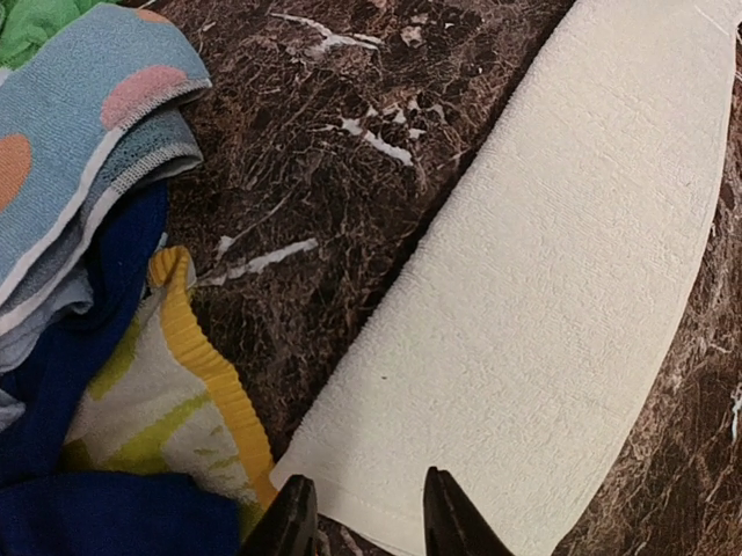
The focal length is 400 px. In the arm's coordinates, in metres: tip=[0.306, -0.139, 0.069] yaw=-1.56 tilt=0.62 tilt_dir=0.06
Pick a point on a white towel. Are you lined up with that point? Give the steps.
White towel: at (557, 301)
Going straight down, the gripper lands at: (375, 448)
Offset right in the picture ≈ 0.078 m
Offset up in the picture ≈ 0.054 m
Picture right, in the arm's axes = (cos(yaw), sin(yaw)) = (cos(-1.56), sin(-1.56)) = (0.011, -1.000)
Picture up, in the arm's axes = (-sin(yaw), cos(yaw)) = (1.000, 0.011)
Move = offset right * picture right + offset up * picture up = 0.078 * (0.011, -1.000) + 0.054 * (1.000, 0.011) = (0.055, -0.077) m
New position = tip + move = (0.306, -0.139) + (0.055, -0.077) = (0.361, -0.216) m
Length of the move = sqrt(0.055^2 + (-0.077)^2) = 0.095 m
Lined up (within 0.02 m)? 0.095 >= 0.02, so no
